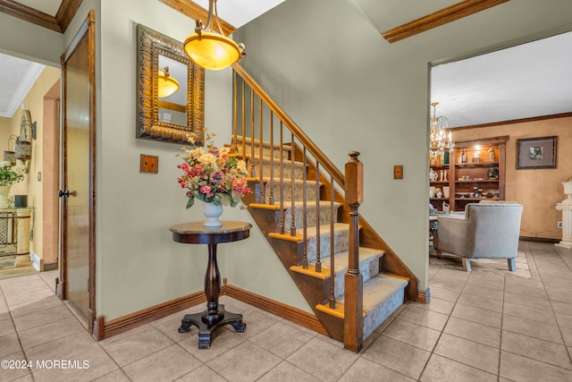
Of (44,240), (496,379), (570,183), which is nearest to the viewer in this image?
(496,379)

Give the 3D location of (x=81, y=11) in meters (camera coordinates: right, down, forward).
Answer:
(-1.56, -1.37, 2.09)

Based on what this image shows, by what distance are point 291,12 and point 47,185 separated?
371 centimetres

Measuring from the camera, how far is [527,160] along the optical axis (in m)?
5.85

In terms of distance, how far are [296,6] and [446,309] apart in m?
3.65

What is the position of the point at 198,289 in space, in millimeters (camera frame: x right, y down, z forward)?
(-769, 868, 2418)

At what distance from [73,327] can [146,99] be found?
172 centimetres

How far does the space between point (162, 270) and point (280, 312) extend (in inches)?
38.8

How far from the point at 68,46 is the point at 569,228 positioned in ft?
26.2

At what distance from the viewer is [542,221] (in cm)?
573

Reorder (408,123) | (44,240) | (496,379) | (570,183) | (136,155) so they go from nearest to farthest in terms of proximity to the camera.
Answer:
(496,379), (136,155), (408,123), (44,240), (570,183)

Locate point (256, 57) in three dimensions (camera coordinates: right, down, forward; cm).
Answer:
(-41, -188, 388)

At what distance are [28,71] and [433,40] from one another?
4.99m

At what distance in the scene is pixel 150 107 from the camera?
6.64 ft

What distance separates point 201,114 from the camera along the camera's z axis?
2352mm

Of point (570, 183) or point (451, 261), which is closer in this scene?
point (451, 261)

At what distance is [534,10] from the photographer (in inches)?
74.5

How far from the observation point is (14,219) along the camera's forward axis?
430 cm

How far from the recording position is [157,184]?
83.7 inches

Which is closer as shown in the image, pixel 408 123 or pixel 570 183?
pixel 408 123

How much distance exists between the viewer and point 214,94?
2498 mm

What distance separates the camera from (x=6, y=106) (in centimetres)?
520

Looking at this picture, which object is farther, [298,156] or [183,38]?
[298,156]
